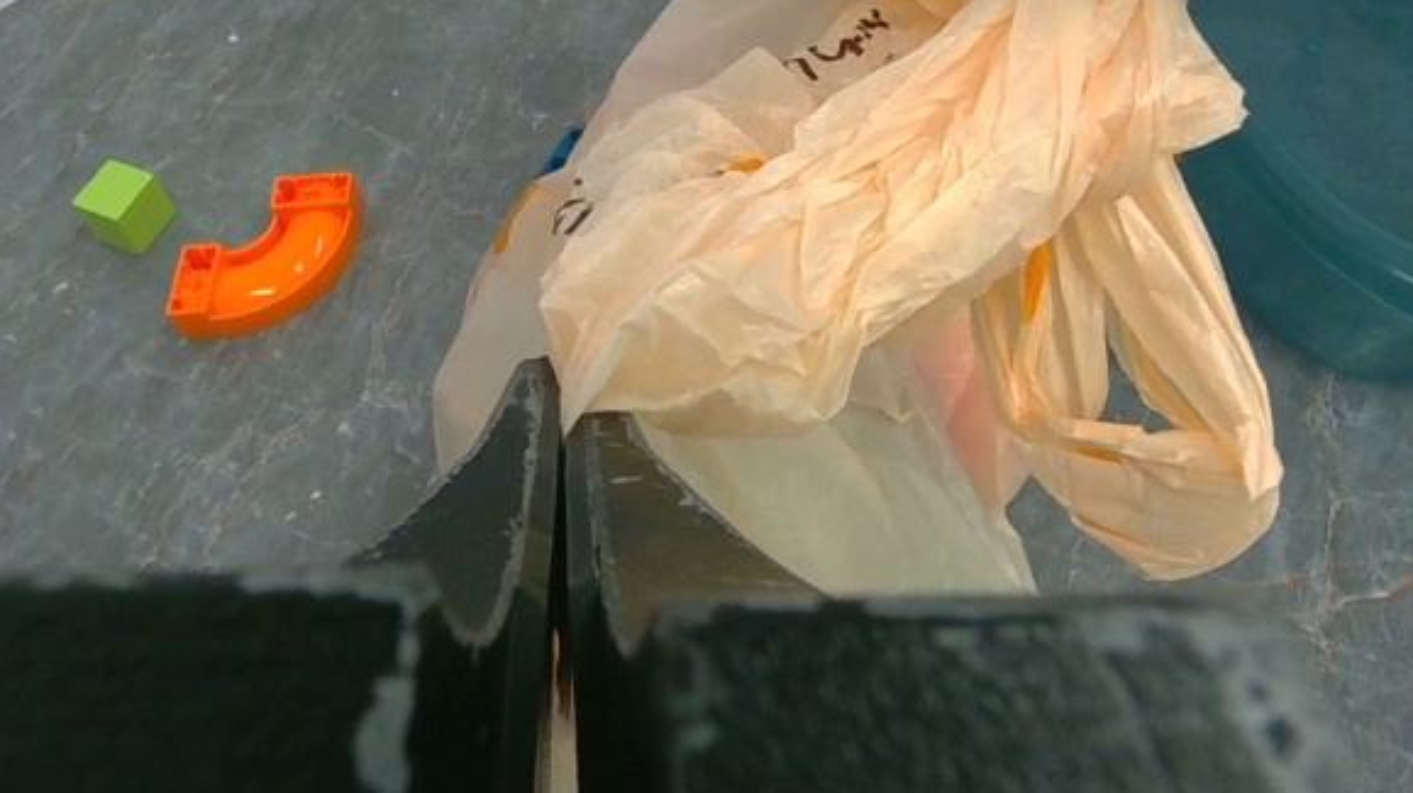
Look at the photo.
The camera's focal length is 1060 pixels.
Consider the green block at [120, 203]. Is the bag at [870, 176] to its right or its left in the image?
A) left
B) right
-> B
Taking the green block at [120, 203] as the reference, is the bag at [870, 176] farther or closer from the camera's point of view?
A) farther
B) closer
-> B
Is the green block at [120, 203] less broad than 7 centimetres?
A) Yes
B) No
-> A
